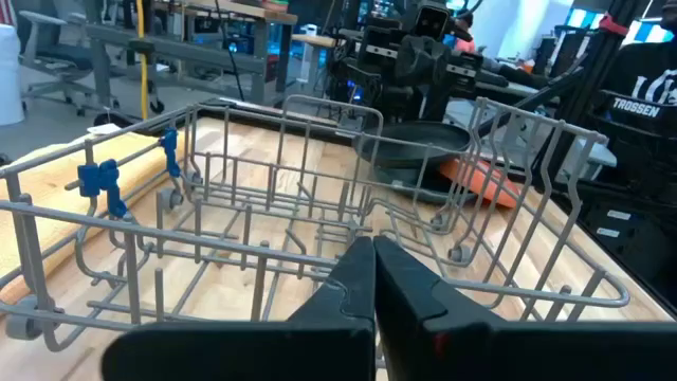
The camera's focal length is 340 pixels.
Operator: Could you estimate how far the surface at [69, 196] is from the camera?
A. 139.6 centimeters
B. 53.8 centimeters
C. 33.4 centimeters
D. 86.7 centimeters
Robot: C
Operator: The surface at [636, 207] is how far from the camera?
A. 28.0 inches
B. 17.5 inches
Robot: A
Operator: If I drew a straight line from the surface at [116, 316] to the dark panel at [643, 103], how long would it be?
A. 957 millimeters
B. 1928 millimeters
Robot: A
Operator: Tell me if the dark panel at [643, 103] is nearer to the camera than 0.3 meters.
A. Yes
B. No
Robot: B
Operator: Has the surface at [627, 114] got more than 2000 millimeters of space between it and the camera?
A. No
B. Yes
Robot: A
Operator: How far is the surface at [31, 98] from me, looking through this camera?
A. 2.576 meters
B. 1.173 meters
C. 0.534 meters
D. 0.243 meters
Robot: A
